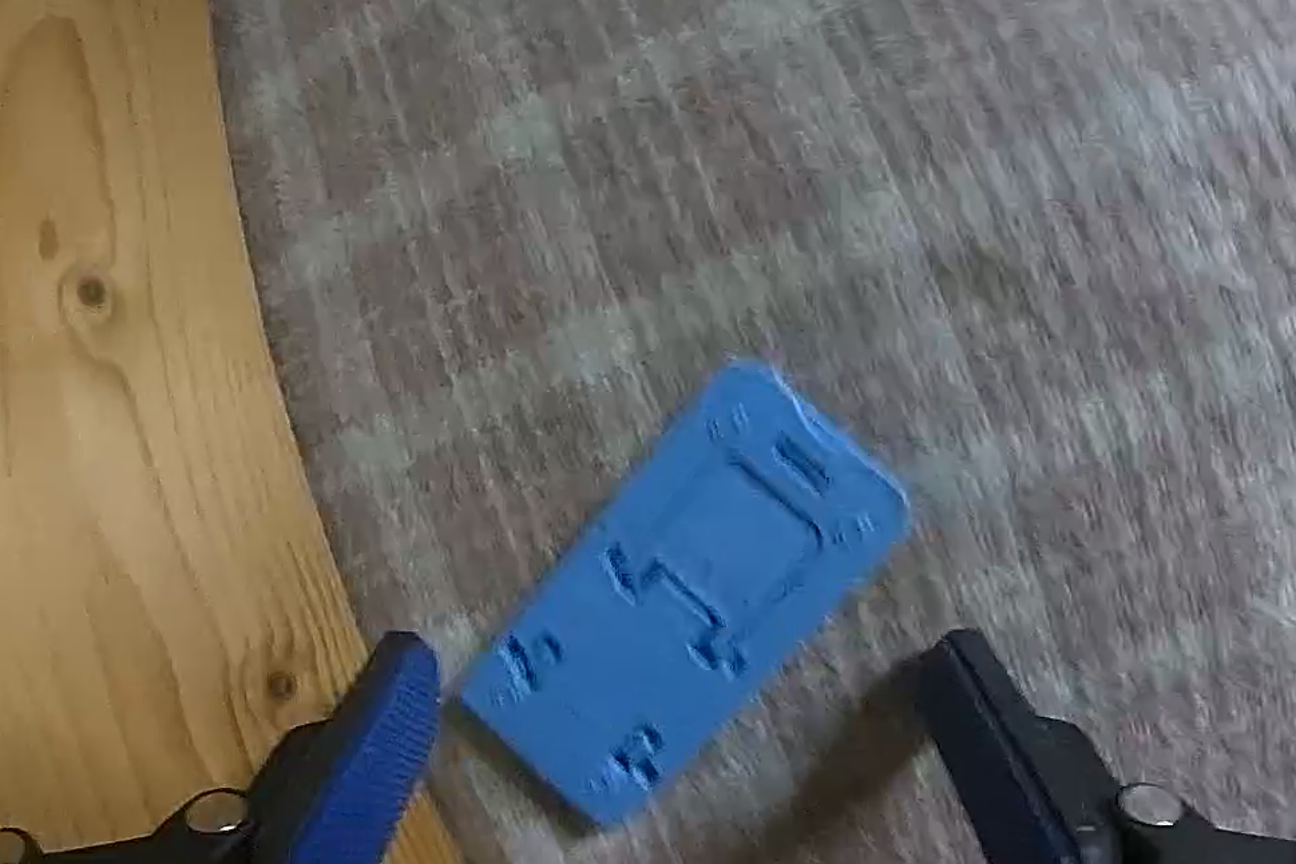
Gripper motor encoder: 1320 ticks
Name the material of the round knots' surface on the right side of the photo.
The knotted wood is on the left, not the right.

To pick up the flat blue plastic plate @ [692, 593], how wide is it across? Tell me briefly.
About 35 millimeters.

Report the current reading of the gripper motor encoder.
1320 ticks

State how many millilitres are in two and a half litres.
There are 2500 millilitres in two and a half litres.

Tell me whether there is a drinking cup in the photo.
No, there is no drinking cup in view.

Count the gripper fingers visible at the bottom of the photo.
There are two gripper fingers.

